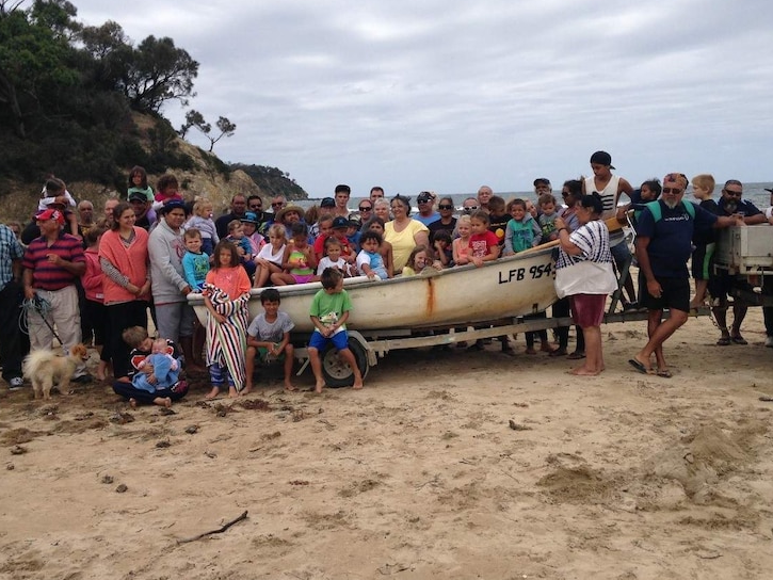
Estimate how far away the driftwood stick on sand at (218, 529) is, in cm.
351.2
